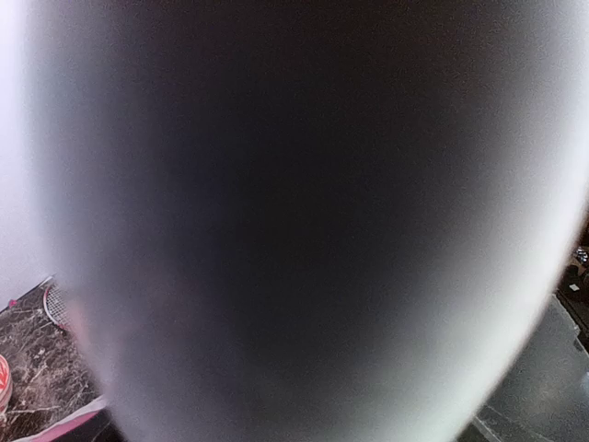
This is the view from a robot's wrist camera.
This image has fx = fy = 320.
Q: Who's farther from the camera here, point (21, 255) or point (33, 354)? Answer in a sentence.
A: Of point (21, 255) and point (33, 354), the camera is farther from point (21, 255).
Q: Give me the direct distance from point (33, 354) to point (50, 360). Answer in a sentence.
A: distance from point (33, 354) to point (50, 360) is roughly 0.038 meters
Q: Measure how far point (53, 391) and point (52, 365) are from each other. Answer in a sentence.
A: A string stretched from point (53, 391) to point (52, 365) would measure 0.057 meters.
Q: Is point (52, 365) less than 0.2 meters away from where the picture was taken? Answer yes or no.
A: No.
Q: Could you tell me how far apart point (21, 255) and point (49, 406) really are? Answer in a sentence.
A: Taking depth into account, point (21, 255) and point (49, 406) are 0.371 meters apart.
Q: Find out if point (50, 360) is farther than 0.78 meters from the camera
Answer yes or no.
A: No.
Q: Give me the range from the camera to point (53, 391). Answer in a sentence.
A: Point (53, 391) has a depth from the camera of 0.322 meters.
